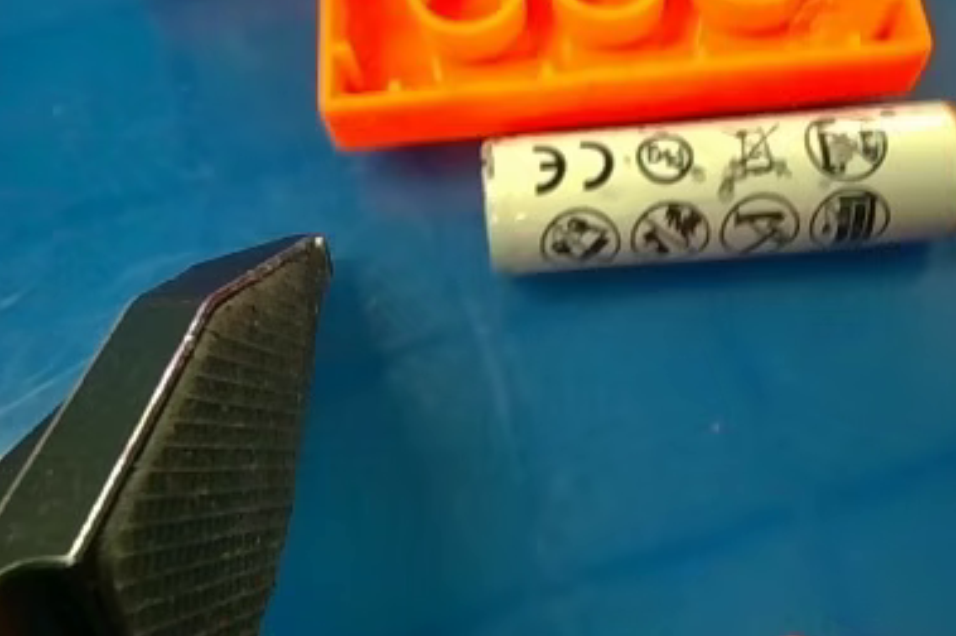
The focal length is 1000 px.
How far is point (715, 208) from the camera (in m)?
0.100
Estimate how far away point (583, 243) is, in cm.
10.1
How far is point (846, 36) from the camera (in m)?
0.109
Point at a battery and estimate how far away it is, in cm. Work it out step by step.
Location: (848, 175)
Endpoints: (724, 120), (735, 256)
Size in pixels = sqrt((735 - 724)**2 + (256 - 120)**2) = 136 px
Actual size ~ 1.4 cm
Depth = focal length * actual size / size in pixels = 1000 * 1.4 / 136 = 10.3 cm
